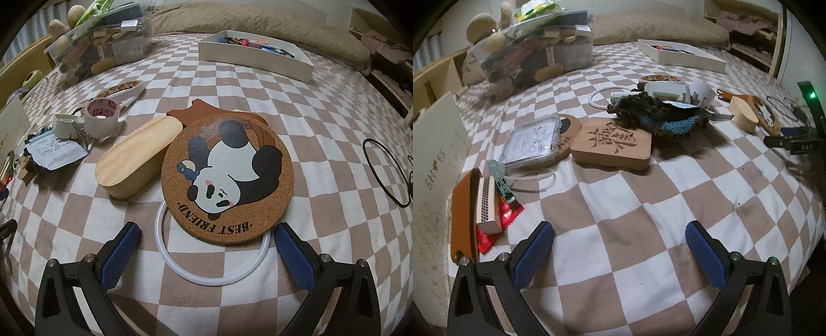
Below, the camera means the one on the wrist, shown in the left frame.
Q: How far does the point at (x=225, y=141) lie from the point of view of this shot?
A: 113 millimeters or so.
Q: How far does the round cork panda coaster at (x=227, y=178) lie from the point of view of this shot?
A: 106 millimeters or so.
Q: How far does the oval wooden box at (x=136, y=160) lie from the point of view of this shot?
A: 110 millimeters or so.
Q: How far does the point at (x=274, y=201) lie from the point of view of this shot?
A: 99 millimeters or so.
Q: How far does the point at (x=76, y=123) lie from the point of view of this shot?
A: 132 millimeters or so.
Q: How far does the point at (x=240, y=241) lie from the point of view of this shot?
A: 96 millimeters or so.
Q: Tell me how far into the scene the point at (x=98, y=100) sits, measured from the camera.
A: The camera is 139 millimeters from the point at (x=98, y=100).
